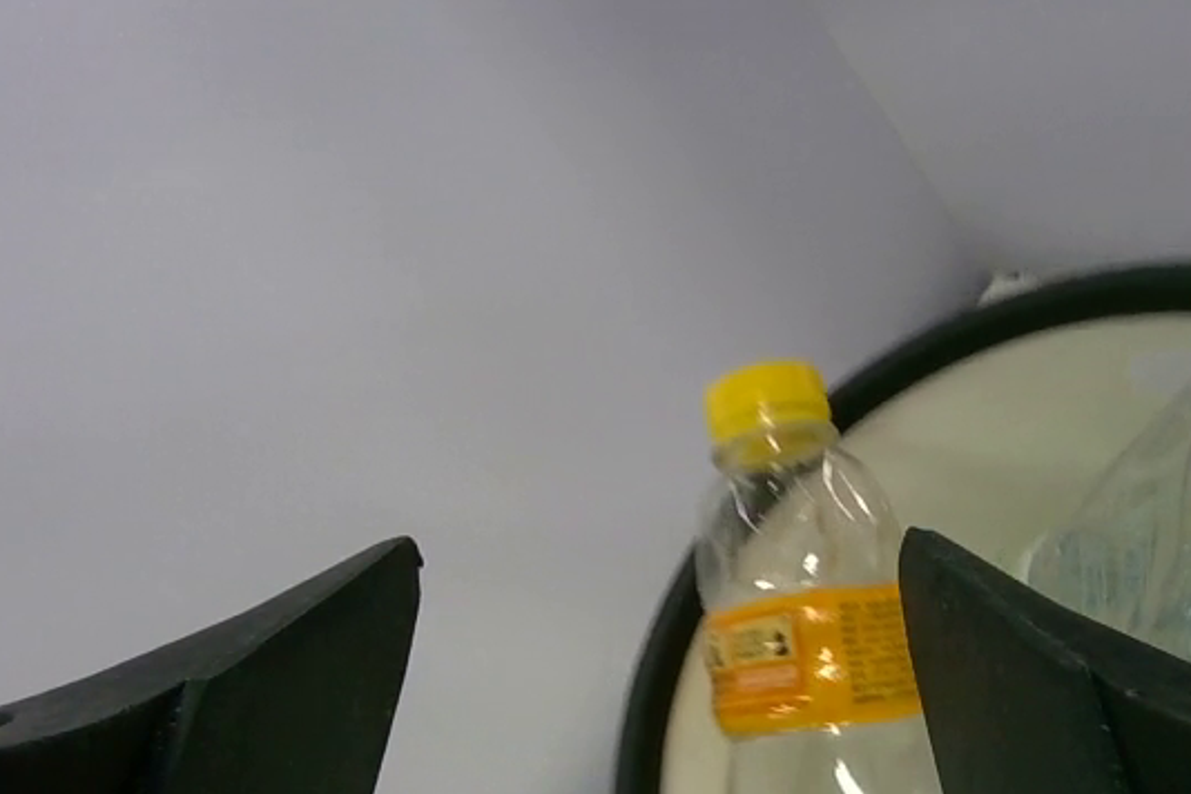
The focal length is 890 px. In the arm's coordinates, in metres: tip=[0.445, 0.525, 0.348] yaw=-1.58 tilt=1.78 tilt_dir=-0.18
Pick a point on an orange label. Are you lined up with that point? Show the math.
Orange label: at (806, 661)
Going straight down, the gripper lands at: (893, 772)
Gap right in the picture ≈ -0.004 m
Gap up in the picture ≈ 0.018 m
Picture right, in the arm's axes = (cos(yaw), sin(yaw)) = (cos(-1.58), sin(-1.58)) = (-0.009, -1.000)
Picture up, in the arm's axes = (-sin(yaw), cos(yaw)) = (1.000, -0.009)
Move = gap right × picture right + gap up × picture up = -0.004 × (-0.009, -1.000) + 0.018 × (1.000, -0.009) = (0.018, 0.004) m
Target = tip + move = (0.445, 0.525) + (0.018, 0.004) = (0.463, 0.529) m
Distance to move = √(0.018² + 0.004²) = 0.018 m
Lined up (within 0.02 m)? 0.018 < 0.02, so yes
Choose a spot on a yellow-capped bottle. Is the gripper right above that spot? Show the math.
Yellow-capped bottle: at (815, 605)
Going straight down, the gripper lands at: (893, 772)
Gap right in the picture ≈ 0.002 m
Gap up in the picture ≈ 0.028 m
Picture right, in the arm's axes = (cos(yaw), sin(yaw)) = (cos(-1.58), sin(-1.58)) = (-0.009, -1.000)
Picture up, in the arm's axes = (-sin(yaw), cos(yaw)) = (1.000, -0.009)
Move = gap right × picture right + gap up × picture up = 0.002 × (-0.009, -1.000) + 0.028 × (1.000, -0.009) = (0.028, -0.002) m
Target = tip + move = (0.445, 0.525) + (0.028, -0.002) = (0.473, 0.523) m
Distance to move = √(0.028² + (-0.002)²) = 0.028 m
Lined up (within 0.02 m)? 0.028 ≥ 0.02, so no
